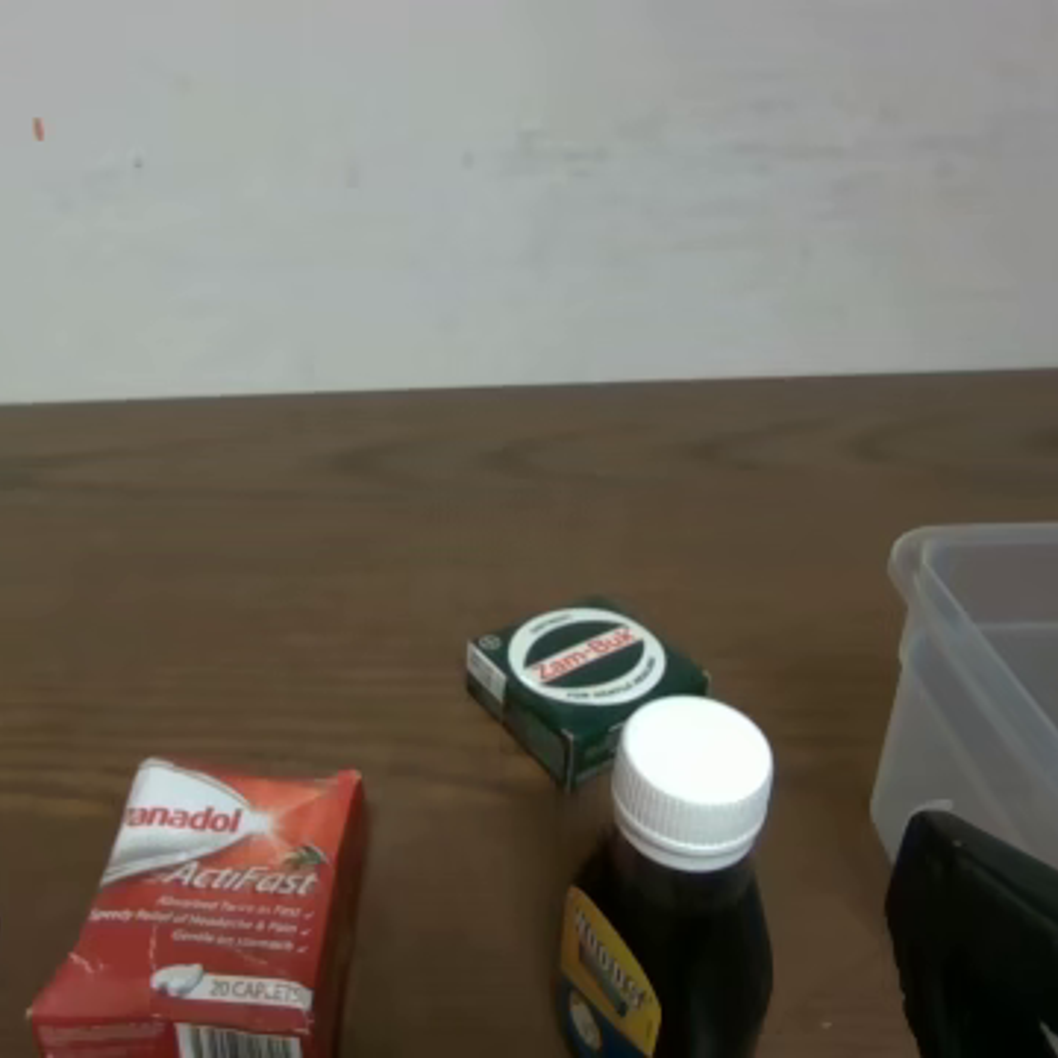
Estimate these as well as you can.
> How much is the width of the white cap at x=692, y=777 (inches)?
About 1.1 inches, judging by the image.
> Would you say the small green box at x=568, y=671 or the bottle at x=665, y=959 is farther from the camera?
Looks like the small green box.
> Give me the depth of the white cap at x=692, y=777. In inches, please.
Close to 7.1 inches.
